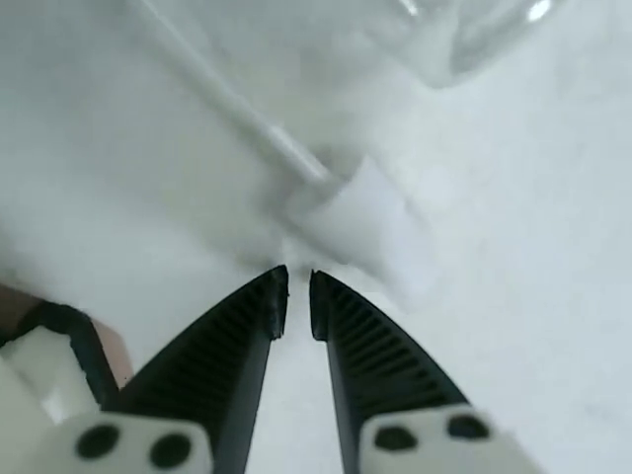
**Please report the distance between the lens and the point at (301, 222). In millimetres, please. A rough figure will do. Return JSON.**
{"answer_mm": 125}

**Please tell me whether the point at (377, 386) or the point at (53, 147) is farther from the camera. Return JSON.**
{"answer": "point at (53, 147)"}

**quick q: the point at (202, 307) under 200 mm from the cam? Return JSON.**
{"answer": true}

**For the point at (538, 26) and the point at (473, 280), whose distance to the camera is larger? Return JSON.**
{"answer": "point at (473, 280)"}

